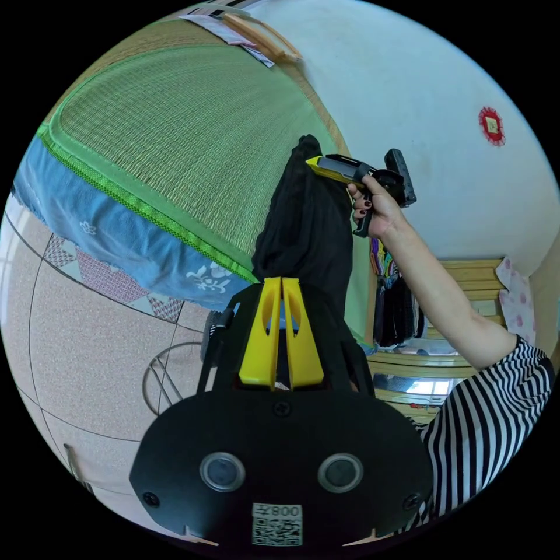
Give the depth of the spot at 249,147 relative to the camera. Answer in centimetres. -> roughly 23.0 centimeters
how much deeper in the frame is the spot at 311,223 than the spot at 202,186
Answer in centimetres. -> roughly 13.5 centimeters
Looking at this photo, is the spot at 260,189 farther from the camera than the spot at 168,232? -> yes
Estimate the camera's range to the spot at 155,245. Answer in centimetres. -> roughly 15.0 centimeters
Find the depth of the spot at 153,310. Answer in centimetres. -> roughly 60.3 centimeters
